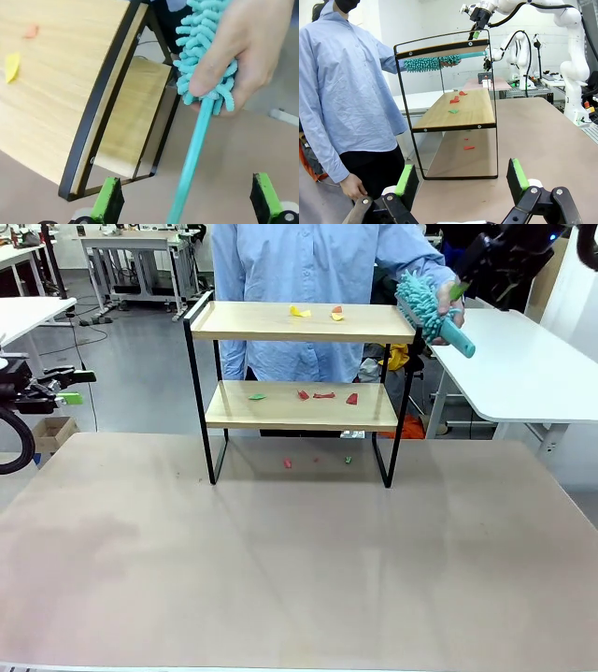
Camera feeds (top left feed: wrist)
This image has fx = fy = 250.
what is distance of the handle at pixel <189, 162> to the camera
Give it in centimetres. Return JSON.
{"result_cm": 20.1}
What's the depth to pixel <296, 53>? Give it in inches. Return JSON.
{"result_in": 51.9}
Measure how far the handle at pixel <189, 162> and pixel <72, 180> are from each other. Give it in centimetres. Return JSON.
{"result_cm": 10.2}
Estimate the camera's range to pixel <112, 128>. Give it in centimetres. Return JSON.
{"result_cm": 40.7}
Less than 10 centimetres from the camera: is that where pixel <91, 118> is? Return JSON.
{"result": false}
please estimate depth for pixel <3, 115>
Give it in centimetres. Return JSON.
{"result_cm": 24.7}
